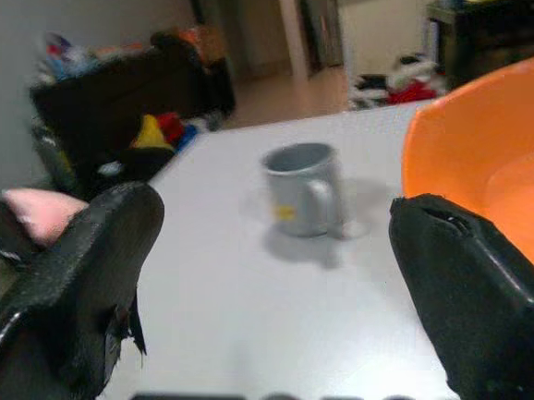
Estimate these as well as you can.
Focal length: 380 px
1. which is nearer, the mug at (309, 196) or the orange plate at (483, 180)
The orange plate
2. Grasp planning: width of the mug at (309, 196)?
3 inches
